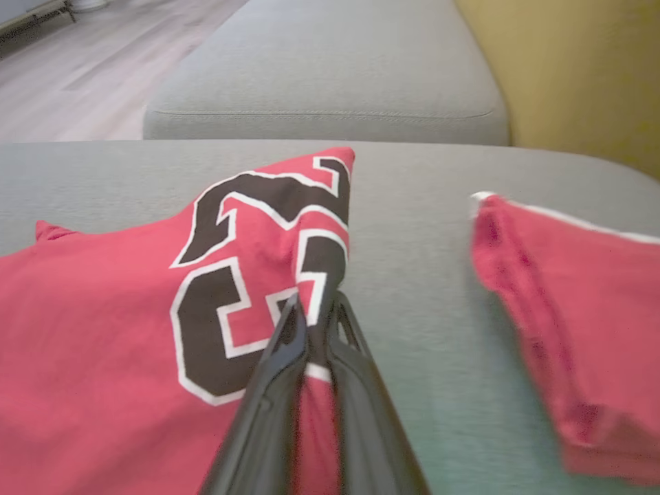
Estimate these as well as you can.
pixel <458, 249>–the garment at <78, 331> distance (centimetres): 21.0
the garment at <78, 331> depth (centimetres): 12.4
pixel <458, 249> depth (from camera) (centimetres): 22.5
